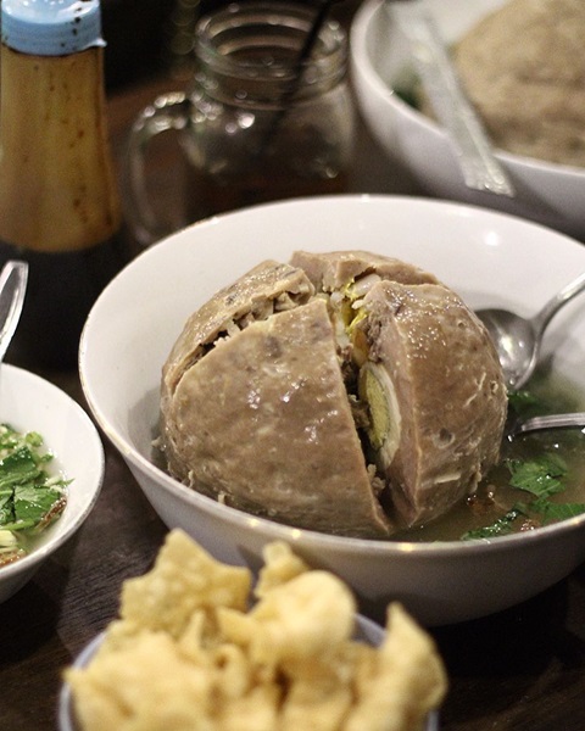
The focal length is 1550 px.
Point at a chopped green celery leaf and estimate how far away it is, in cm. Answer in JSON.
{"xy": [495, 526], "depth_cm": 54.1}
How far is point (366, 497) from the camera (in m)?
0.50
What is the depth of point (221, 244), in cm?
61.6
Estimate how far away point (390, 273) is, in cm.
54.9
